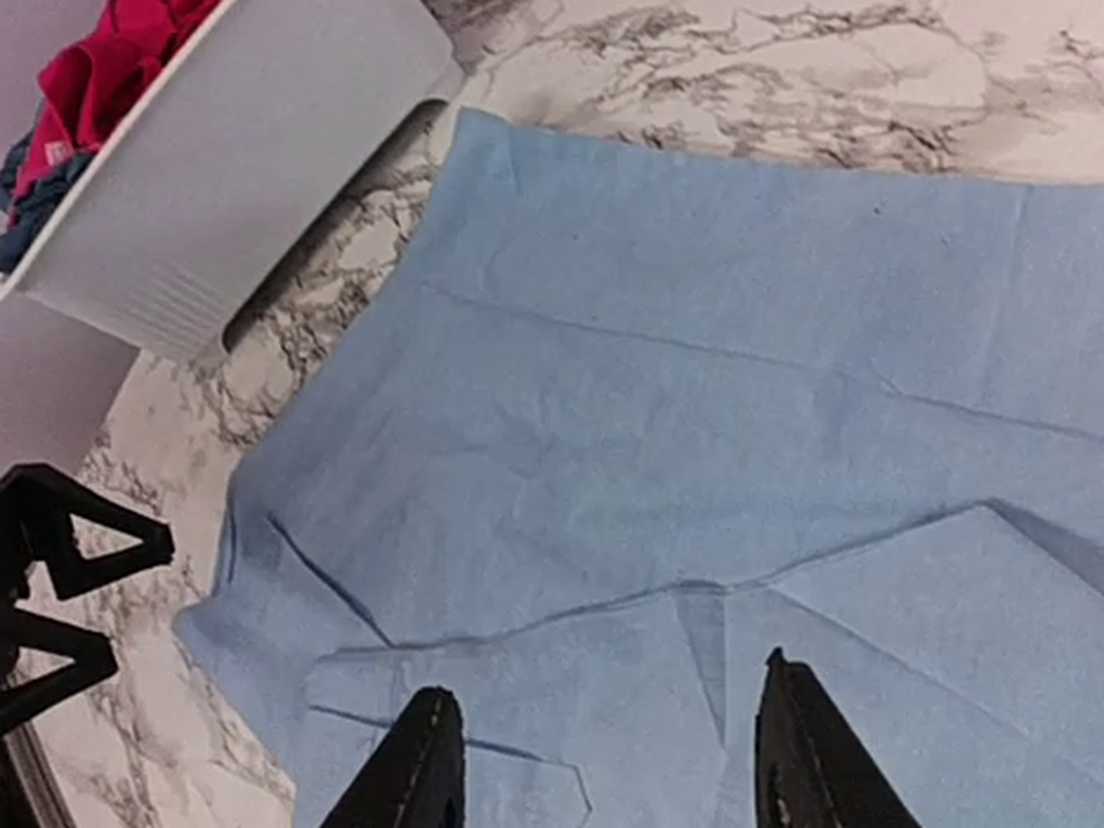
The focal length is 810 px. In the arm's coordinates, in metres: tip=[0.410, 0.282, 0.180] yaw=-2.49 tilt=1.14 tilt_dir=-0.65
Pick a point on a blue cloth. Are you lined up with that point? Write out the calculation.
Blue cloth: at (991, 447)
Going straight down, the gripper lands at: (869, 749)
Offset right in the picture ≈ 0.055 m
Offset up in the picture ≈ 0.090 m
Picture right, in the arm's axes = (cos(yaw), sin(yaw)) = (cos(-2.49), sin(-2.49)) = (-0.795, -0.606)
Picture up, in the arm's axes = (-sin(yaw), cos(yaw)) = (0.606, -0.795)
Move = offset right × picture right + offset up × picture up = 0.055 × (-0.795, -0.606) + 0.090 × (0.606, -0.795) = (0.011, -0.105) m
Target = tip + move = (0.410, 0.282) + (0.011, -0.105) = (0.421, 0.177) m
Length of the move = √(0.011² + (-0.105)²) = 0.106 m
Lined up (within 0.02 m)? 0.106 ≥ 0.02, so no
